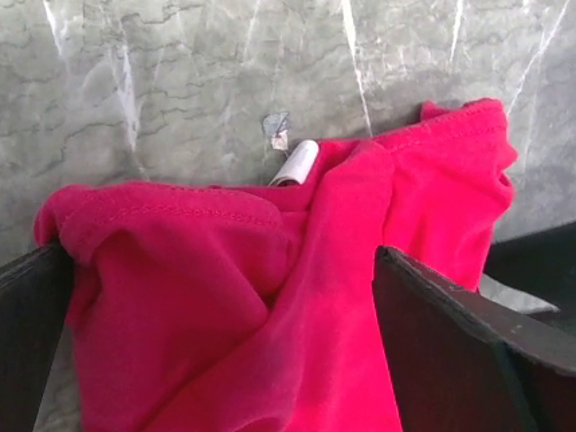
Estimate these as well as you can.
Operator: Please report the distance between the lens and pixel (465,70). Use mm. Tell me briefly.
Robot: It's 258 mm away.
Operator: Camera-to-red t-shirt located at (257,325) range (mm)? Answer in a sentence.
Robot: The camera is 164 mm from the red t-shirt located at (257,325).
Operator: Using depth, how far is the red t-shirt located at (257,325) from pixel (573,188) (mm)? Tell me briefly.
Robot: Roughly 251 mm in a straight line.
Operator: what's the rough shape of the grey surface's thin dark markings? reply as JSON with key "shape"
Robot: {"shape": "wavy lines"}
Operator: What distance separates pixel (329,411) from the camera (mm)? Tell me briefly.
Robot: Pixel (329,411) sits about 197 mm away.
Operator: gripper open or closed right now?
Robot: The gripper is open, with its dark fingers spread well apart.
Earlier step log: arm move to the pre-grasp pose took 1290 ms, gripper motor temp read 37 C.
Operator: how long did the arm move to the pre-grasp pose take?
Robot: The move to the pre-grasp pose took 1290 ms.
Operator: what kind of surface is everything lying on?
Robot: It's a grey surface with white streaks and thin dark wavy lines, a bit like marble.
